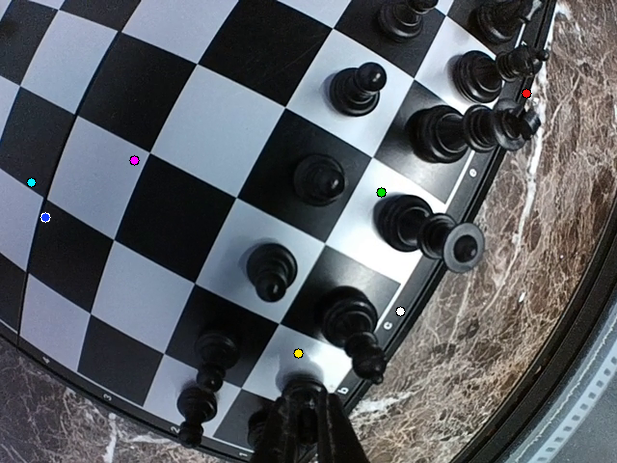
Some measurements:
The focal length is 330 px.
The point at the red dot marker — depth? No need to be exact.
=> approx. 103 mm
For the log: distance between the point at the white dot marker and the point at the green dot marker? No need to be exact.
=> approx. 43 mm
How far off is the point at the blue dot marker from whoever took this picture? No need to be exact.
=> approx. 94 mm
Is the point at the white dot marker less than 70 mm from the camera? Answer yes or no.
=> no
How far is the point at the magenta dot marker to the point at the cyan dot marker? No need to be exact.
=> approx. 45 mm
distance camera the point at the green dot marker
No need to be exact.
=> approx. 105 mm
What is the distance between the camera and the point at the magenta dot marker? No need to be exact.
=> approx. 95 mm
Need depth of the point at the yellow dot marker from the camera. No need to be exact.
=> approx. 113 mm
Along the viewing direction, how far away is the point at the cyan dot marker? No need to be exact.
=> approx. 91 mm
